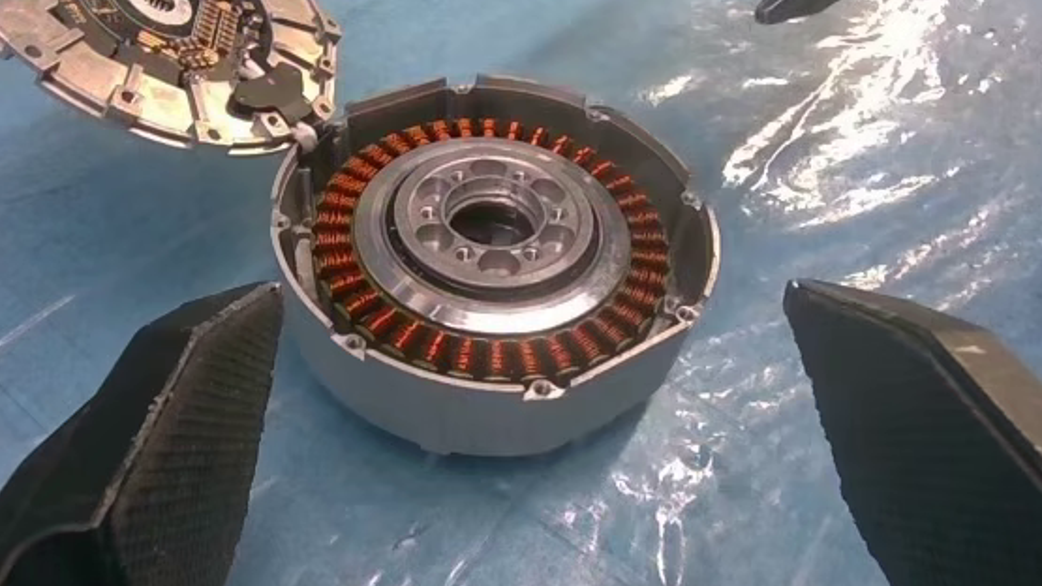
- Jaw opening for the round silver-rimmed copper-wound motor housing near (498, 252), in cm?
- About 8.9 cm.
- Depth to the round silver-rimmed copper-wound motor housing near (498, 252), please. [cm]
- About 15.1 cm.
